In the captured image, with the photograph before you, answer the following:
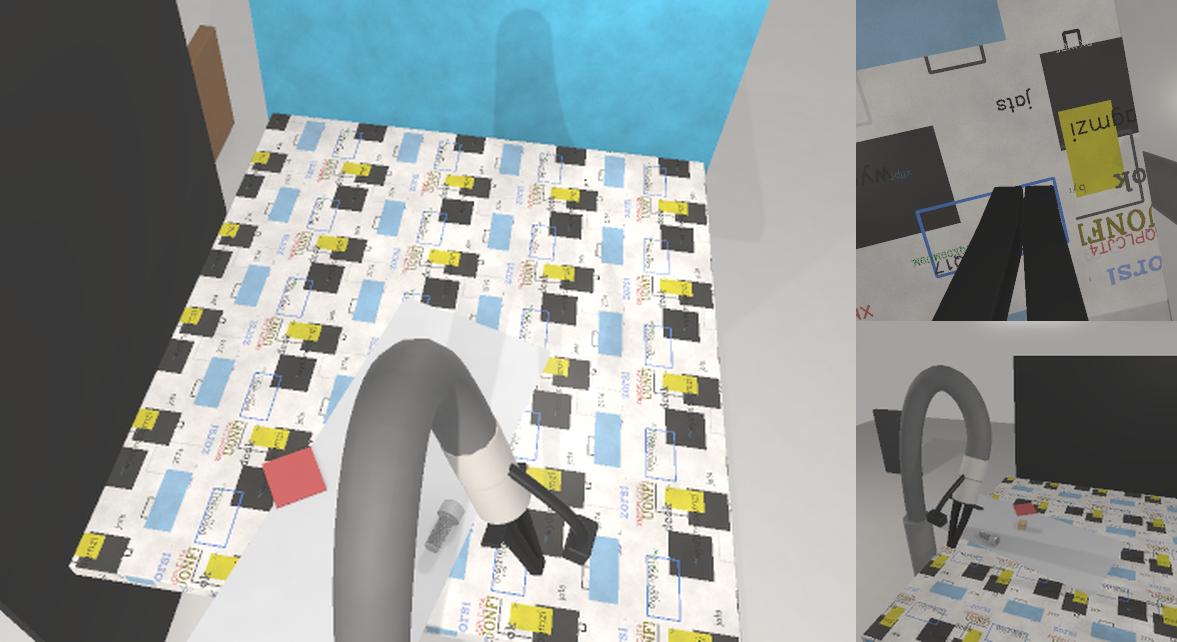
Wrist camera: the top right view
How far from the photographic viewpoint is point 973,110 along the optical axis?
0.15 meters

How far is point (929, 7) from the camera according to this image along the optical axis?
137 mm

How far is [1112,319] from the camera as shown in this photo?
167mm

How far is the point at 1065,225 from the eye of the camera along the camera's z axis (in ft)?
0.51

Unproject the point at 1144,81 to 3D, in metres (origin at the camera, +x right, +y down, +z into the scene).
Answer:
(0.515, -0.317, 0.982)

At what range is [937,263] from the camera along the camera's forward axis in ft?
0.53

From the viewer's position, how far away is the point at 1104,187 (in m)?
0.15

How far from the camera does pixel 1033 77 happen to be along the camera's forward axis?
0.464 ft

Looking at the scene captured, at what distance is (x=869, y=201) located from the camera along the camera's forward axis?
157 mm

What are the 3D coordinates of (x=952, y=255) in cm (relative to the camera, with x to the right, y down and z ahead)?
(-3.4, 5.3, 16.2)

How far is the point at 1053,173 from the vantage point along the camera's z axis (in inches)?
5.94

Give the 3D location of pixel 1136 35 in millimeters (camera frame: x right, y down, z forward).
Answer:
(471, -488, 951)
